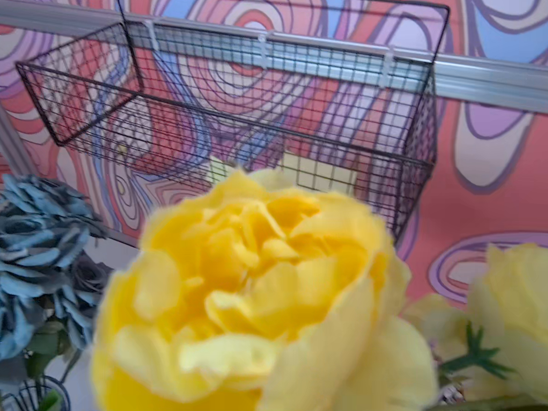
Q1. The point at (383,57) and the point at (277,60): which is further from the camera?
A1. The point at (277,60)

Q2. I want to know how far the point at (156,62) is from the camera.
A2. About 18.0 inches

Q3. please estimate depth for the point at (494,26)
A3. About 11.6 inches

Q4. Can you estimate how far the point at (461,195) is from the point at (156,62)?
A4. About 18.2 inches

Q5. The point at (461,195) vs the point at (498,121), which is nearer the lens?
A5. The point at (498,121)

